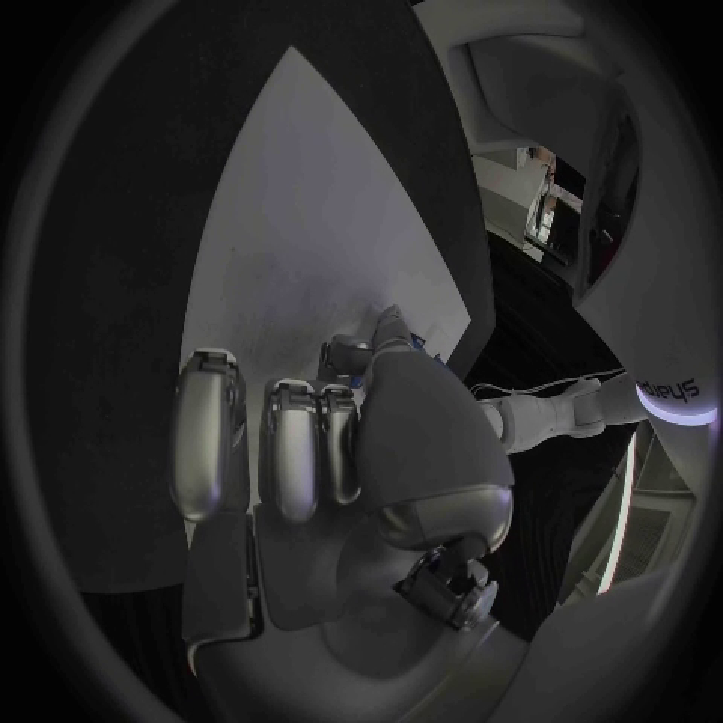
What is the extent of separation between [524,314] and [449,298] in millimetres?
1298

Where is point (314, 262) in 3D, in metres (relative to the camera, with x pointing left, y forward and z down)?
(0.023, 0.102, -0.042)

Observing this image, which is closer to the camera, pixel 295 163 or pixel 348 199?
pixel 295 163

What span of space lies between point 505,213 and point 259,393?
5.192 feet

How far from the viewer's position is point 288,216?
0.081m

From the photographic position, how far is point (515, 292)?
1.085 meters

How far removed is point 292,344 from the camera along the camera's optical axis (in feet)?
0.396

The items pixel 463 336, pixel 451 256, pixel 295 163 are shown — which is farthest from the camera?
pixel 463 336

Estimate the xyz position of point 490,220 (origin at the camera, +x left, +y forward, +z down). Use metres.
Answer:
(-0.949, 1.124, -0.796)

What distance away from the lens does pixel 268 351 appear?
0.367ft

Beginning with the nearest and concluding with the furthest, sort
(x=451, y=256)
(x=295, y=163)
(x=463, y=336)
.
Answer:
(x=295, y=163) → (x=451, y=256) → (x=463, y=336)

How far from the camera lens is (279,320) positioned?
0.348 feet

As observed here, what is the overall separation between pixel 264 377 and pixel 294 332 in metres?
0.030

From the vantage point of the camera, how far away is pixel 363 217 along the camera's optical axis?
10.6cm

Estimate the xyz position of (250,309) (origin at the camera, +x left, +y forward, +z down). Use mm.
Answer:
(53, 92, -20)

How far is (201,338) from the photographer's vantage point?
80 mm

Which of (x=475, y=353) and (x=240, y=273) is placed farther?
(x=475, y=353)

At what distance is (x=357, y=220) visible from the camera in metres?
0.105

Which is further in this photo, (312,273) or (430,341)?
(430,341)

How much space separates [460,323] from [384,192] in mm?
253

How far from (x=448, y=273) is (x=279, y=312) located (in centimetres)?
18.0

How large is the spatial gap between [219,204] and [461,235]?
8.55 inches

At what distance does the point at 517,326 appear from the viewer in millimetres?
1074
